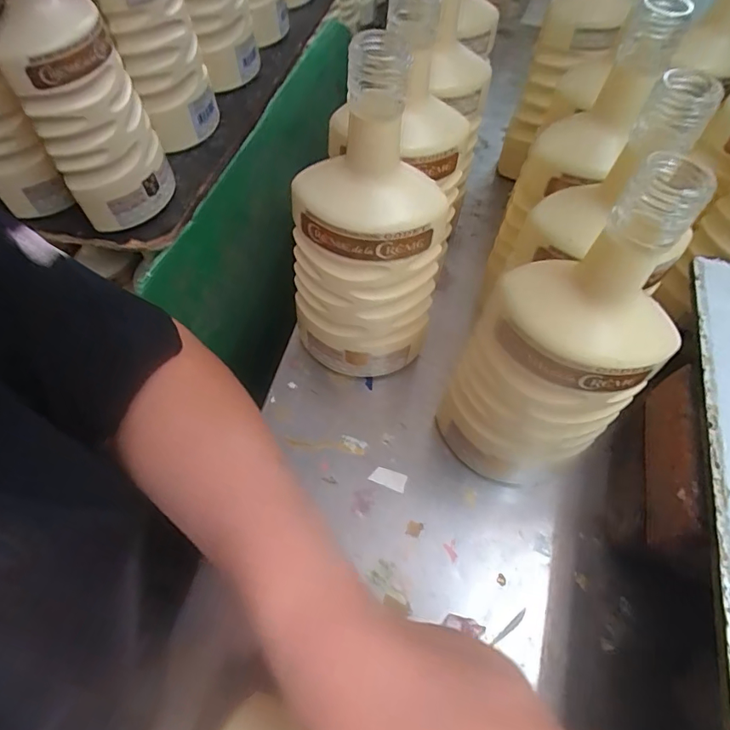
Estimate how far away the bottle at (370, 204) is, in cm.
34.9
